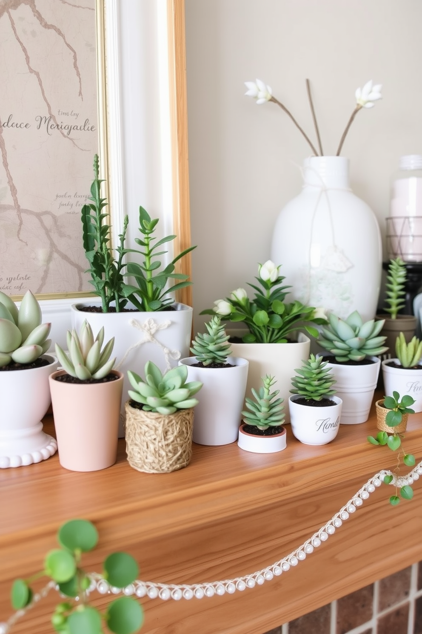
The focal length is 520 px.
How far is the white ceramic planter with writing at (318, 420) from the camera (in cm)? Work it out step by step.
Endpoints: (289, 409), (341, 409)
Physical size ≈ 5.7 cm
Apparent size = 341 − 289 = 52 px
Depth = focal length × physical size / apparent size = 520 × 5.7 / 52 = 57.0 cm
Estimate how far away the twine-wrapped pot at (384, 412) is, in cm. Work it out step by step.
Endpoints: (376, 414), (410, 414)
Physical size ≈ 4.0 cm
Apparent size = 410 − 376 = 34 px
Depth = focal length × physical size / apparent size = 520 × 4.0 / 34 = 61.2 cm
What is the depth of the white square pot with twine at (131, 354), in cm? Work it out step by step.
Endpoints: (121, 312), (121, 436)
Physical size ≈ 13.7 cm
Apparent size = 436 − 312 = 124 px
Depth = focal length × physical size / apparent size = 520 × 13.7 / 124 = 57.5 cm
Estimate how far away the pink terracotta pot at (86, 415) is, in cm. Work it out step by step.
Endpoints: (63, 370), (64, 467)
Physical size ≈ 9.2 cm
Apparent size = √((64 − 63)² + (467 − 370)²) = 97 px
Depth = focal length × physical size / apparent size = 520 × 9.2 / 97 = 49.3 cm
